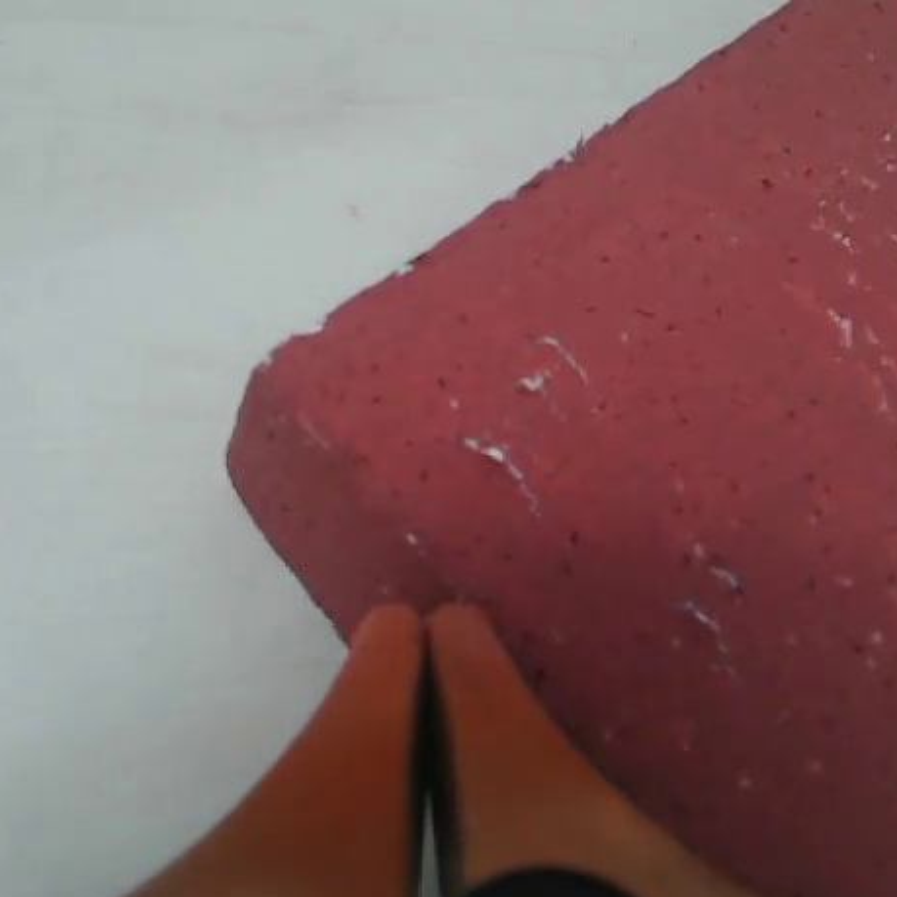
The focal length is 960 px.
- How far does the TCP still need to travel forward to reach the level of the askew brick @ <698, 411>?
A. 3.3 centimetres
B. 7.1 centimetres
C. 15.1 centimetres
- A
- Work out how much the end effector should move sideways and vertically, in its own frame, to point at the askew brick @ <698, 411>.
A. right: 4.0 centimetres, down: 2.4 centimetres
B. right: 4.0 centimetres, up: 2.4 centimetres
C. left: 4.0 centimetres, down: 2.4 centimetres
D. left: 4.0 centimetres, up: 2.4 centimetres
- B
